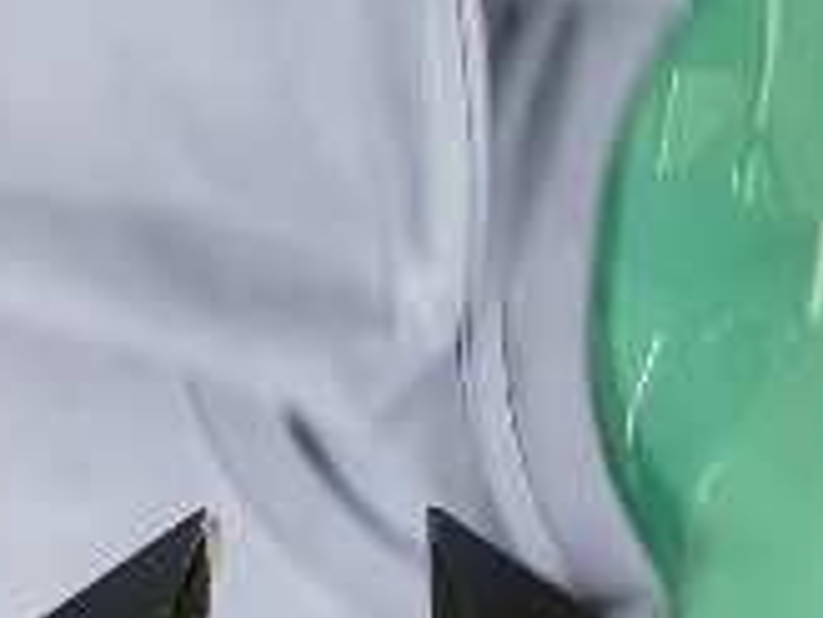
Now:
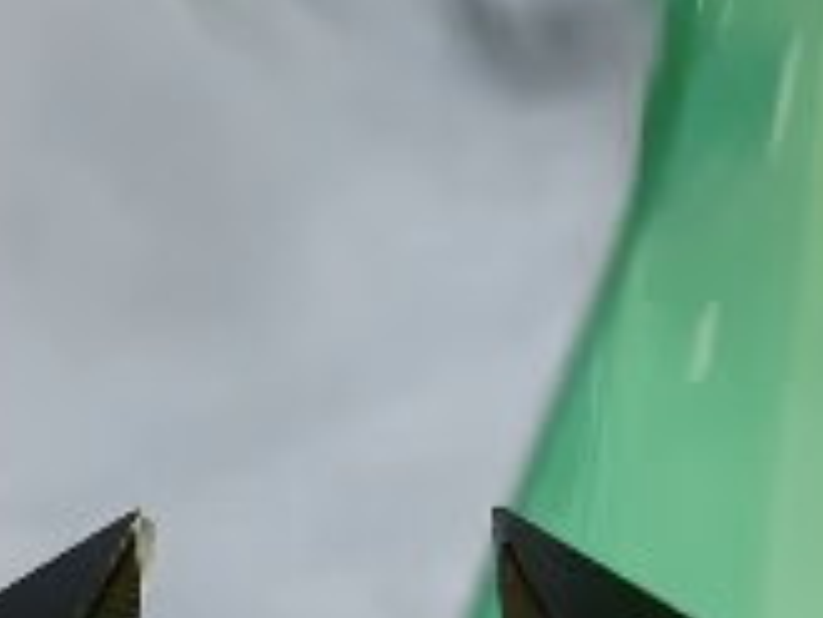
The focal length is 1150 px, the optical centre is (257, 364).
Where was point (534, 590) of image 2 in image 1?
on the gripper
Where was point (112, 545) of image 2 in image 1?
on the gripper
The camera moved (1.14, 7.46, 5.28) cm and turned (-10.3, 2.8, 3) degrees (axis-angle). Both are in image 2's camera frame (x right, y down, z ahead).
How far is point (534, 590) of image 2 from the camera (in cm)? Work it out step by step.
In image 1: it moves with the camera, so can't triangulate
Estimated depth ≈ 14.8 cm
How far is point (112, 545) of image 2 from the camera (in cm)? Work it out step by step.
In image 1: it moves with the camera, so can't triangulate
Estimated depth ≈ 15.2 cm
